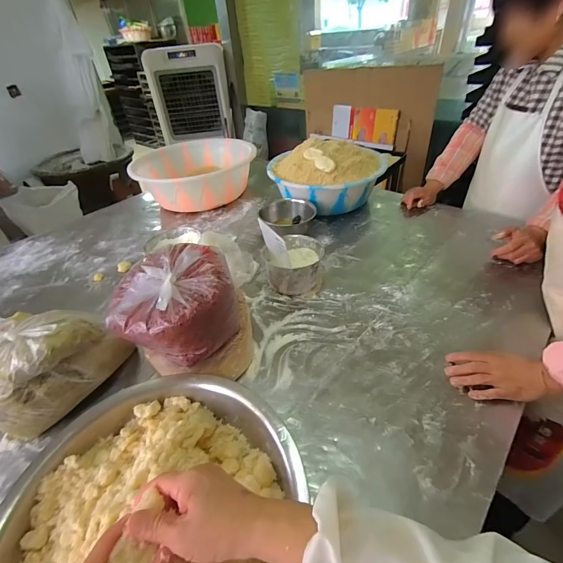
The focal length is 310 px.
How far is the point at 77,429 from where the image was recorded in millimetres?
446

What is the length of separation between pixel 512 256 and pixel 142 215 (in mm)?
1236

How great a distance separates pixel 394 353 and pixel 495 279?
1.177 feet

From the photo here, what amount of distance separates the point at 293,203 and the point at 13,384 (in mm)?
782

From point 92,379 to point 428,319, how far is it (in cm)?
69.4

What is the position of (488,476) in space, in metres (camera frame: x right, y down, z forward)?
(0.295, 0.278, 0.440)

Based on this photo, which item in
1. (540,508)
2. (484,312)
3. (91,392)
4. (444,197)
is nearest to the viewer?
(91,392)

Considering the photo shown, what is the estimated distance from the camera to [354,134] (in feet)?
8.40

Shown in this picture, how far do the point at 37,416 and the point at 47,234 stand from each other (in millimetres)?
869

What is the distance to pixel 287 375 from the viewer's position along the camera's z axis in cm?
59.9

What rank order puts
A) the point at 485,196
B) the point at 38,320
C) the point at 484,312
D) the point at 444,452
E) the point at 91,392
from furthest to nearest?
the point at 485,196 → the point at 484,312 → the point at 91,392 → the point at 38,320 → the point at 444,452

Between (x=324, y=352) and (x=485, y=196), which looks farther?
(x=485, y=196)

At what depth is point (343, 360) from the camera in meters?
0.62

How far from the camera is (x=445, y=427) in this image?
0.50m

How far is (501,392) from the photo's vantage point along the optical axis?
523 millimetres

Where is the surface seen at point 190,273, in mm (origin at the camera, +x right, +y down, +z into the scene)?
(-167, -14, 562)

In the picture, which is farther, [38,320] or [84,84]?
[84,84]

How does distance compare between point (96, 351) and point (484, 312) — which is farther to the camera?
point (484, 312)

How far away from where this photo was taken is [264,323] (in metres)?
0.70

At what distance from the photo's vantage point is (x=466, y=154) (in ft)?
3.49

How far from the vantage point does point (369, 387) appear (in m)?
0.57

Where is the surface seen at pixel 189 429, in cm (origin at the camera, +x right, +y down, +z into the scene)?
(-13.3, 21.4, 44.6)

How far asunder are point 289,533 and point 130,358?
0.53 meters
